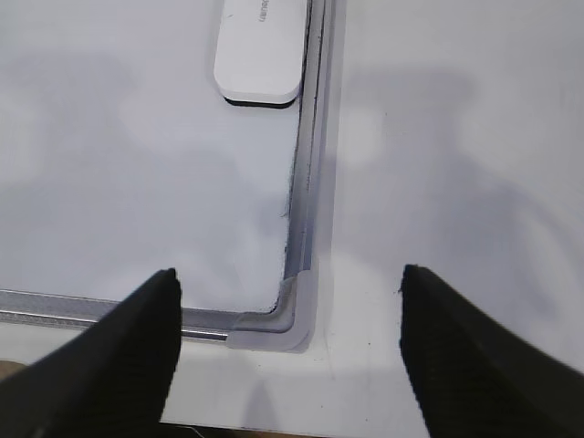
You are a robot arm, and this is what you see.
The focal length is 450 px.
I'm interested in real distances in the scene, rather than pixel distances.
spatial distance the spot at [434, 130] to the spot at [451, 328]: 27 cm
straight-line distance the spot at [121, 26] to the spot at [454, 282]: 32 cm
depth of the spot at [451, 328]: 9 cm
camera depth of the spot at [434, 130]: 34 cm
